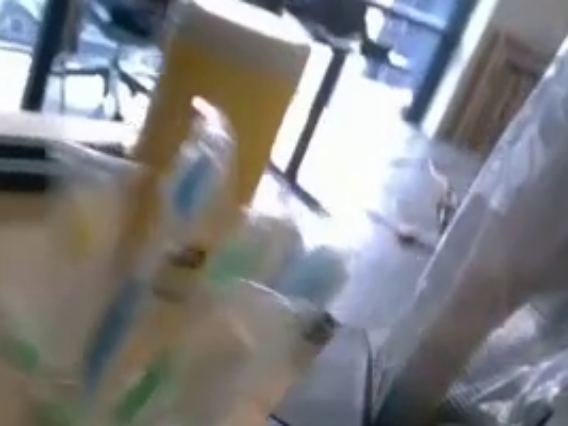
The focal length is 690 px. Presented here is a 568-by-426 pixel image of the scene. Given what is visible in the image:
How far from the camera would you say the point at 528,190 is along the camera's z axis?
0.233ft

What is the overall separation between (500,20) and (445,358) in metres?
5.195

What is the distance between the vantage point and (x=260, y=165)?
20.80 inches

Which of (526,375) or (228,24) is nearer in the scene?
(526,375)

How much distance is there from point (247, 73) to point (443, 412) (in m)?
0.427

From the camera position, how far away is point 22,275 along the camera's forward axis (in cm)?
49.9

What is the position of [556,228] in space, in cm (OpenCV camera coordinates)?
(2.8, 0.2, 6.9)

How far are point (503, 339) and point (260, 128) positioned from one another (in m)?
0.441

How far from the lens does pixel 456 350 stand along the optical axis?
3.05 inches

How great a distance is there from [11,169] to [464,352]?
578mm

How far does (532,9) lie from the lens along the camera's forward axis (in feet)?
15.675

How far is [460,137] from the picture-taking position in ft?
16.956

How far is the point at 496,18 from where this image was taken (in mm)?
4847

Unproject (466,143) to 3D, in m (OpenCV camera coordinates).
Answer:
(1.395, -0.523, 5.171)

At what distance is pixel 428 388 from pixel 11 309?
1.403ft

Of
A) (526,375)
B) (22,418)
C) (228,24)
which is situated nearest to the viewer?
(526,375)

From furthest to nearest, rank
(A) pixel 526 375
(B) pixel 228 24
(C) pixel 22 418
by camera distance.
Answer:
(B) pixel 228 24 > (C) pixel 22 418 > (A) pixel 526 375

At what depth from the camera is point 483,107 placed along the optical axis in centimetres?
506.8

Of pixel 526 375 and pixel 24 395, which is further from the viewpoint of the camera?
pixel 24 395

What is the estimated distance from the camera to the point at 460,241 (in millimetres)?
80

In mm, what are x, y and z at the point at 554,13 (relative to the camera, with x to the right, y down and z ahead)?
(1899, -1393, 4747)

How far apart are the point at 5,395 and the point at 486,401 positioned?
0.371 metres

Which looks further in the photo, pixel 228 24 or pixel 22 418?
pixel 228 24
